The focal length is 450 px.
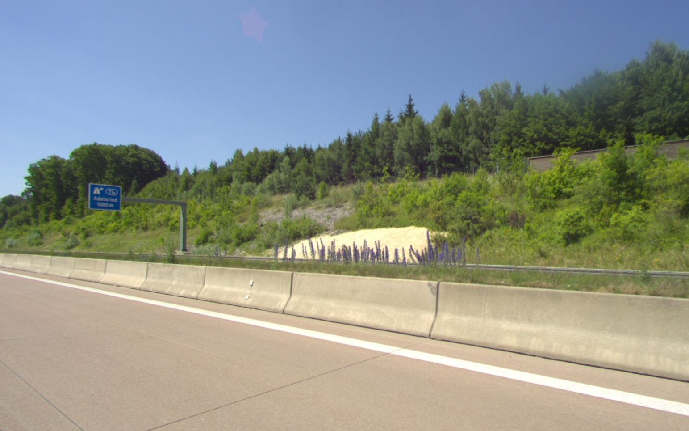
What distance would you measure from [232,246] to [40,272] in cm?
3476

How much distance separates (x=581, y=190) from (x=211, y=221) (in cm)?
5969

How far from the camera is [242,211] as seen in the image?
244ft

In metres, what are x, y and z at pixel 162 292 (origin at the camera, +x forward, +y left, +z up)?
(12.63, 5.05, -2.07)

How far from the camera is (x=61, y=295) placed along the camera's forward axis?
41.9 ft

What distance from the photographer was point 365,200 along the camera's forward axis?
167 feet

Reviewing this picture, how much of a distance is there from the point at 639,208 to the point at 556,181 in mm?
8210

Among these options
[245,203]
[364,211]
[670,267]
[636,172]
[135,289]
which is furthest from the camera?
[245,203]

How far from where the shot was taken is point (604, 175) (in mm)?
35724

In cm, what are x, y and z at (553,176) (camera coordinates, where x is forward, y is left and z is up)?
(3681, -1767, 317)

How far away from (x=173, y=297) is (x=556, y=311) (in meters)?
9.90

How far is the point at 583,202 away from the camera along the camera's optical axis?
31406mm

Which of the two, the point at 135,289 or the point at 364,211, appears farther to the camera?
the point at 364,211

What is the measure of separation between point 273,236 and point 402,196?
676 inches

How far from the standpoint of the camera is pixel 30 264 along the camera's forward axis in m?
23.7

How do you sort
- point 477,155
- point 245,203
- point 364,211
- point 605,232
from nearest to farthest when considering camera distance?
point 605,232 < point 364,211 < point 477,155 < point 245,203

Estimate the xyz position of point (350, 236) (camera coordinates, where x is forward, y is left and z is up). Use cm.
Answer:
(4505, -62, -210)

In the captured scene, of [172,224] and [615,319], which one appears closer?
[615,319]

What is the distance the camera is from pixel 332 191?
6608 cm

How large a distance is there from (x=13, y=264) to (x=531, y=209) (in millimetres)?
35133

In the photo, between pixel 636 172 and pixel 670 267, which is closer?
pixel 670 267

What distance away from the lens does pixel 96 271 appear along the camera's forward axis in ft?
55.6

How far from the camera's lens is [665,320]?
4.57m
